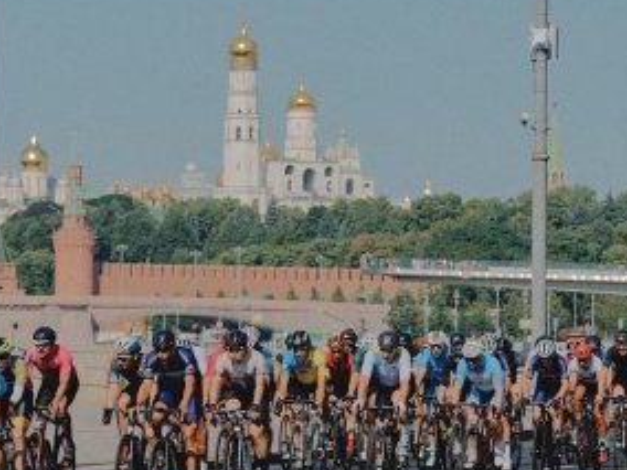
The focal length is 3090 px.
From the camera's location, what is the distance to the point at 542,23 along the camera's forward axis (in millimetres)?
43435

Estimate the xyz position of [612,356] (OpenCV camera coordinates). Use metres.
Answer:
(3.27, 1.33, 33.82)

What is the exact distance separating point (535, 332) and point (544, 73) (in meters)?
3.64

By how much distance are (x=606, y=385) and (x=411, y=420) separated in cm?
364

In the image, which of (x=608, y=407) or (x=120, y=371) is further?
(x=608, y=407)

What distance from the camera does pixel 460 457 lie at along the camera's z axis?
29959 millimetres

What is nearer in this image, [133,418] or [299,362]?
[133,418]

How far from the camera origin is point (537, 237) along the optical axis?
144 feet

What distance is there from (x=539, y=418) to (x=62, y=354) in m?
7.28

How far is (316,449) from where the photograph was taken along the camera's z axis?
3067 cm

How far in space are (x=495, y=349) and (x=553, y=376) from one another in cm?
86

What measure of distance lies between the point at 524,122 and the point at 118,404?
69.2 ft

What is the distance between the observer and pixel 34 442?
2635cm

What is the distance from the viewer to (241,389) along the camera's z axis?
27.8 meters

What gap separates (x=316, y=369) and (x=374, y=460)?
8.53 ft

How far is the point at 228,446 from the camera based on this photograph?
90.1 ft

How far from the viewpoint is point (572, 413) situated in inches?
1334

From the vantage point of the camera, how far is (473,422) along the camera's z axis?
30.4 m

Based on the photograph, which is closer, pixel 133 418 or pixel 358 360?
pixel 133 418

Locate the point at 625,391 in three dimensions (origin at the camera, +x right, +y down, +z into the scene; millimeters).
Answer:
(3441, 1726, 34049)

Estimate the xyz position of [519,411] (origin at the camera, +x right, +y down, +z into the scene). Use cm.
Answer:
(233, 199, 3486)
